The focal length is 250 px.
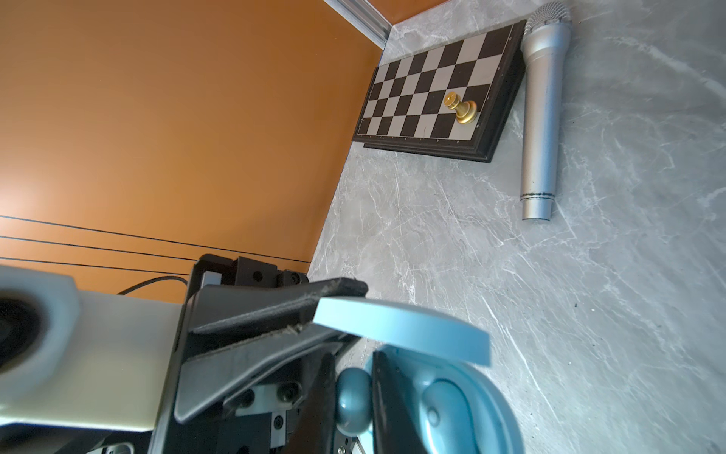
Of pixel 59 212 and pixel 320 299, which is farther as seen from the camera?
pixel 59 212

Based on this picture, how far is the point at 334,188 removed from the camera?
2.393 feet

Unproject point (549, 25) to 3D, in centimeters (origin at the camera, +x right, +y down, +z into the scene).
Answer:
(21.4, -19.9, 27.7)

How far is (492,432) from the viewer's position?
66 mm

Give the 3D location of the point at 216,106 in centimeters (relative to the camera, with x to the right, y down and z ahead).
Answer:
(-29.3, -22.6, 54.2)

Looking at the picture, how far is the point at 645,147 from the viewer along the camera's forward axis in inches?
9.13

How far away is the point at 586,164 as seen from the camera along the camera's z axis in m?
0.264

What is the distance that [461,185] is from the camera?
0.374 meters

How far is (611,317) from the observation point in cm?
22.6

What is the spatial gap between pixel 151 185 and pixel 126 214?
0.239 feet

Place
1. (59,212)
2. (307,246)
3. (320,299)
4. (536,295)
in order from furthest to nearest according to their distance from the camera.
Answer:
1. (307,246)
2. (59,212)
3. (536,295)
4. (320,299)

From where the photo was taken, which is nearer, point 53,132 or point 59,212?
point 53,132

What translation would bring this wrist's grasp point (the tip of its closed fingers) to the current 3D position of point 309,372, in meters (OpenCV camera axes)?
(-0.021, 0.018, 0.028)

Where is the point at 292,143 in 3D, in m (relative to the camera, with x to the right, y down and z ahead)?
(-0.156, -0.178, 0.639)

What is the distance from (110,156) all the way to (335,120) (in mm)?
476

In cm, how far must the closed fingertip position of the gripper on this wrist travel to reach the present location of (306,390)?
4.2

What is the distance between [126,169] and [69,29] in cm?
21.7

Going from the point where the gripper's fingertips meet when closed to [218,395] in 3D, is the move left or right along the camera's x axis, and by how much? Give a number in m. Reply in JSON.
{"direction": "left", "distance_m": 0.049}

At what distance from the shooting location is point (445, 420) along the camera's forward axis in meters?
0.071

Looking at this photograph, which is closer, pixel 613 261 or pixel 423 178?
pixel 613 261

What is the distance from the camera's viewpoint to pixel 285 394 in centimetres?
12.2

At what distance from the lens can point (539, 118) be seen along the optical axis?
10.94 inches

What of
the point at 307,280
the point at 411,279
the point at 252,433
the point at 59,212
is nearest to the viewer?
the point at 252,433

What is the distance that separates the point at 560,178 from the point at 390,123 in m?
0.288

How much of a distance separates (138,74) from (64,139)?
0.165 m

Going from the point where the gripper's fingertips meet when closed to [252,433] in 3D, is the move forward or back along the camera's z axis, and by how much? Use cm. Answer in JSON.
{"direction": "forward", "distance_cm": 2.4}

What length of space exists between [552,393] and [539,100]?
0.284 meters
